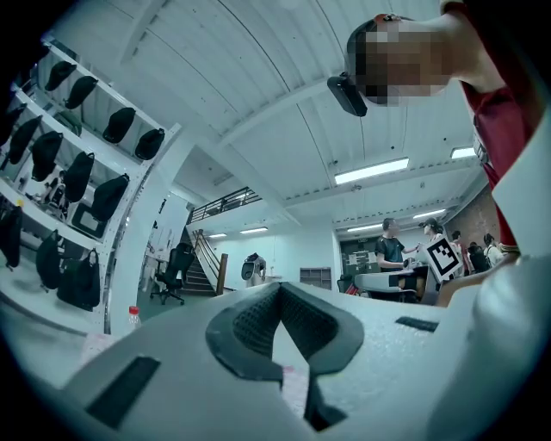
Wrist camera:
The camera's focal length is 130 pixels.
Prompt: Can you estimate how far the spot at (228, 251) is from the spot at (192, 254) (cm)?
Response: 287.8 centimetres

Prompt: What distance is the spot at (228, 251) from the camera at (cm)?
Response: 500.0 centimetres

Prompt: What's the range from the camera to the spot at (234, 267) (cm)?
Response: 460.7 centimetres

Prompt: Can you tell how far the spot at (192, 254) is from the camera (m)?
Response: 2.209 metres

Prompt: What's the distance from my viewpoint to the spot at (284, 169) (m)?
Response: 2.370 metres

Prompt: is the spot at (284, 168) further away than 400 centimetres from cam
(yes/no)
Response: No

